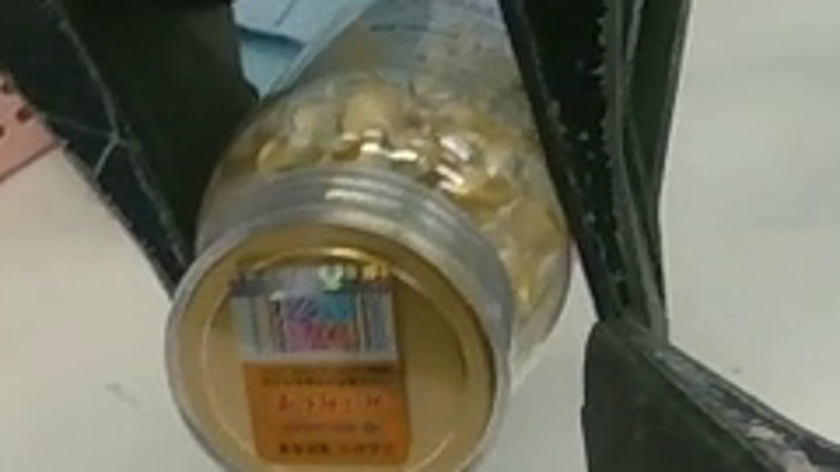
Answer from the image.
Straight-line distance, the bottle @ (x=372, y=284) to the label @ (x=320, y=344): 1.0 cm.
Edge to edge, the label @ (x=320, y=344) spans 1.8 cm.
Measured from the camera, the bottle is 15.0 cm away.
